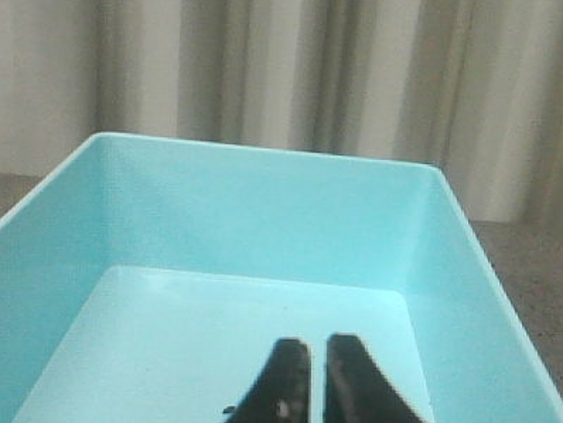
Operator: Relative to the camera, is the spot at column 191, row 289 nearer than the spot at column 333, row 34? Yes or no?
Robot: Yes
Operator: How far back from the lens is the spot at column 484, row 119? Use m.
Robot: Estimated at 0.667 m.
Operator: Which one is less deep in the scene, the spot at column 67, row 6 or the spot at column 54, row 241?
Robot: Closer: the spot at column 54, row 241
Operator: Camera-to-spot at column 215, row 44 range? Use m.
Robot: 0.655 m or so.
Operator: How much distance separates the camera from the spot at column 432, row 229? Use m.
Robot: It's 0.453 m away.
Operator: Judging from the image, how far is the spot at column 191, row 289 from the spot at column 215, row 44? Use m.
Robot: It's about 0.268 m.
